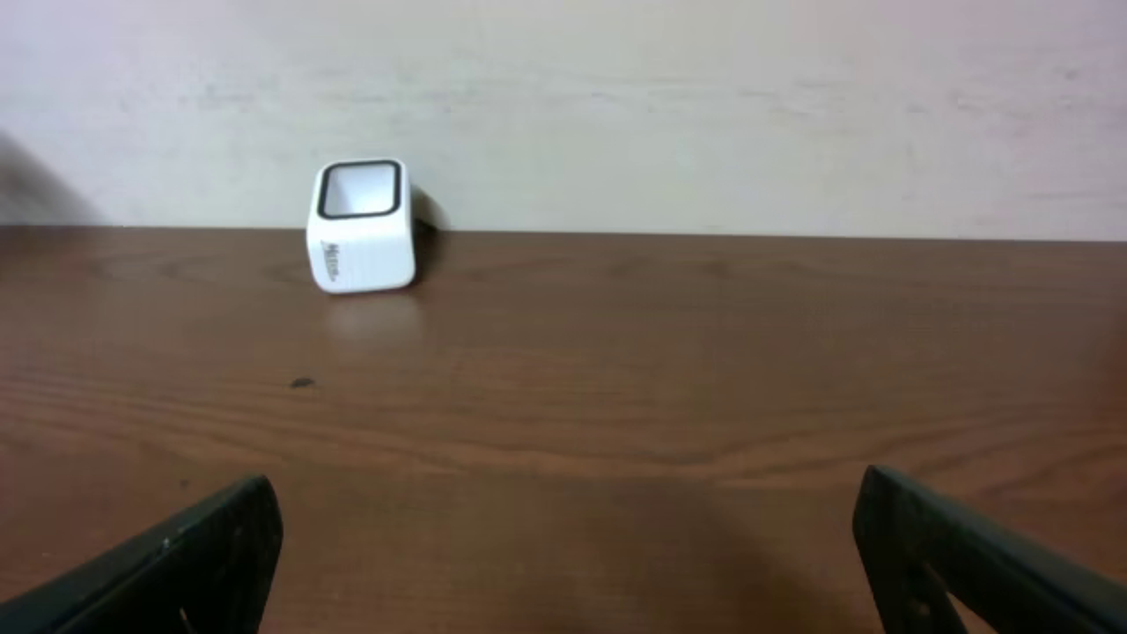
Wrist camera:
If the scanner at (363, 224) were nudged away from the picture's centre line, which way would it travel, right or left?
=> left
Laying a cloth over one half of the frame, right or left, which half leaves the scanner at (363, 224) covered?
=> left
